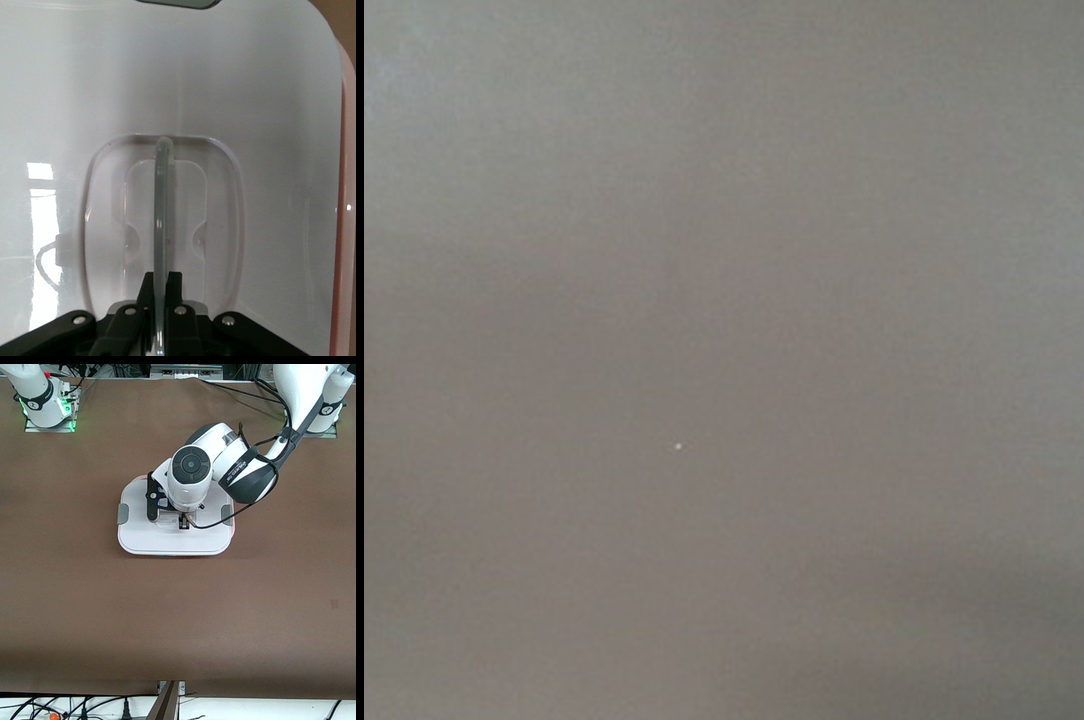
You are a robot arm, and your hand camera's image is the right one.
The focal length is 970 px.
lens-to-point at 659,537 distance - 0.582 m
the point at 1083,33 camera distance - 0.556 m
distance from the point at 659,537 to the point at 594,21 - 0.299 m
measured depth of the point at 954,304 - 0.571 m
